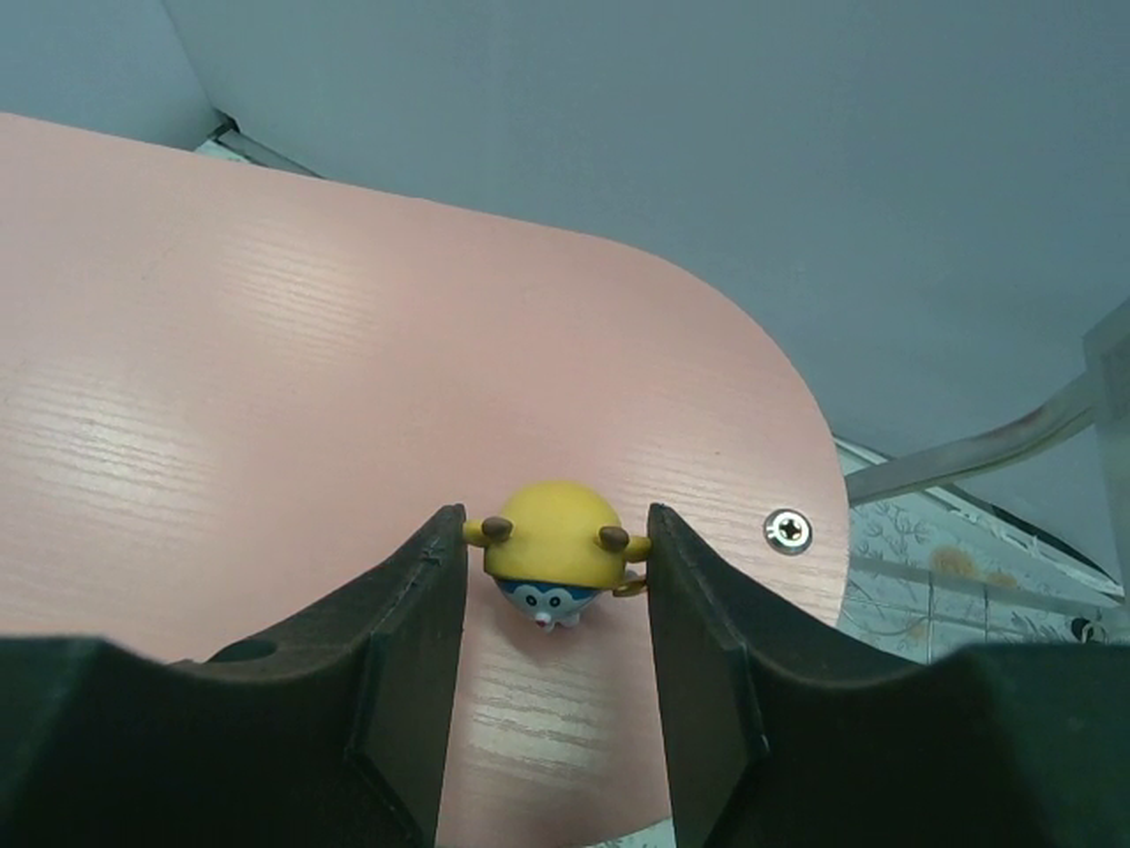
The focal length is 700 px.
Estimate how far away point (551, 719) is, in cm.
15.8
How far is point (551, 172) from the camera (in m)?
0.593
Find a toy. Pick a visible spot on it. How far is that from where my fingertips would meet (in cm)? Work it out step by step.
Where the fingertips would meet: pixel (559, 521), depth ~ 14.9 cm
Toy: pixel (558, 548), depth ~ 13.2 cm
Ahead = object depth - fingertip depth = 13.2 - 14.9 = -1.7 cm
Right of the fingertips ~ 0.0 cm
Down from the fingertips ~ 0.3 cm
Straight-line distance = sqrt(ahead**2 + right**2 + down**2) = sqrt((-1.7)**2 + 0.0**2 + 0.3**2) = 1.7 cm
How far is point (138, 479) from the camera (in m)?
0.179
